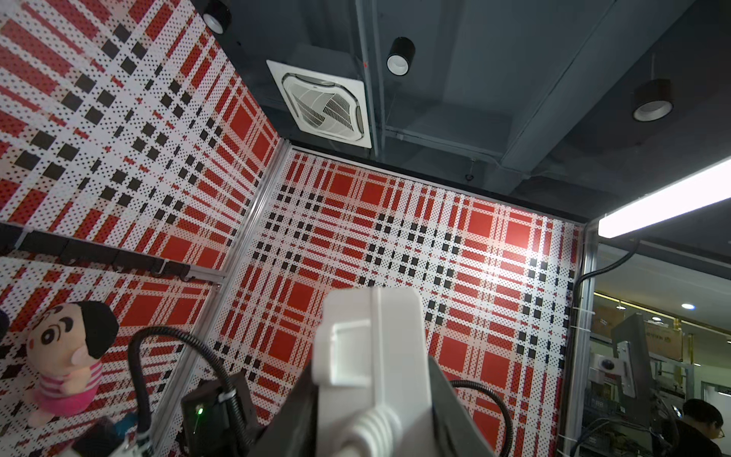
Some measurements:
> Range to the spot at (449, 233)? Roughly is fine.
The camera is 32 inches from the spot at (449, 233).
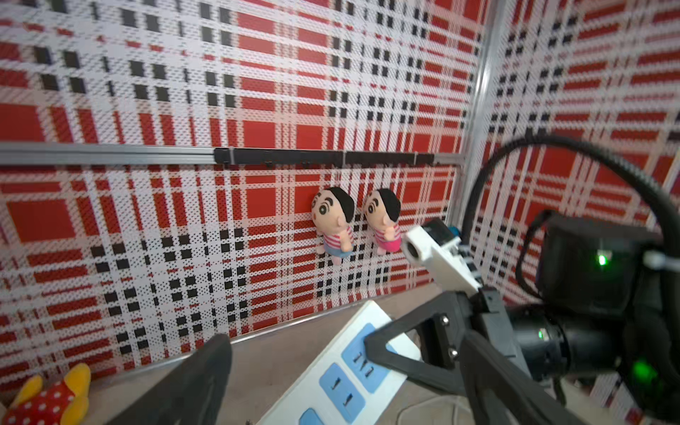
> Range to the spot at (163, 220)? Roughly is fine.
The camera is 20 inches from the spot at (163, 220).
